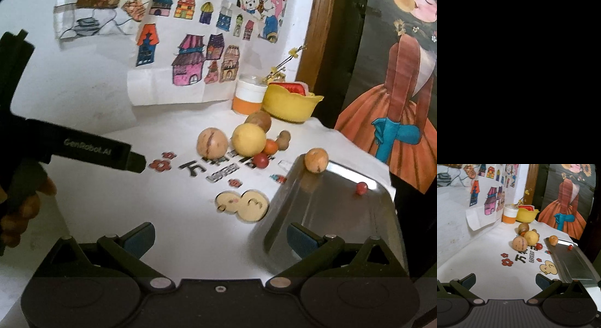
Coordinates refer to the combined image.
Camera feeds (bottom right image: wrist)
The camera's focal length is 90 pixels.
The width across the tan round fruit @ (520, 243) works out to 5 centimetres.
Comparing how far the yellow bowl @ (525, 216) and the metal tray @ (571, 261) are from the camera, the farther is the yellow bowl.
